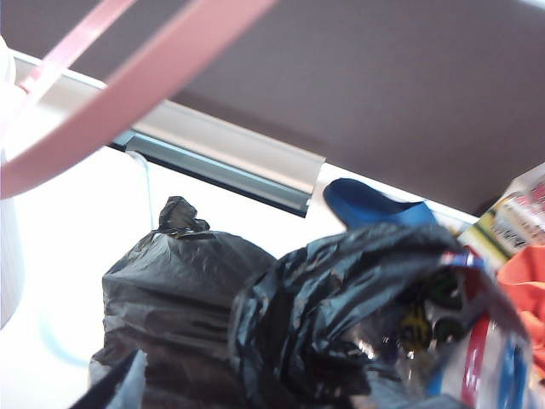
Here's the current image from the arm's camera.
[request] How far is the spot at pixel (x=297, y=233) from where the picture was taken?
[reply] 59.3 centimetres
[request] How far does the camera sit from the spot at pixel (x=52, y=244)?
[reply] 47.5 centimetres
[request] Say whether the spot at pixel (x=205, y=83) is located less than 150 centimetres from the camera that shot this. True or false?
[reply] true
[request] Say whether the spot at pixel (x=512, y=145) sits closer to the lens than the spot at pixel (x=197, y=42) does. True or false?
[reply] false
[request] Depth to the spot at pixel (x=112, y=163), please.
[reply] 60.2 centimetres
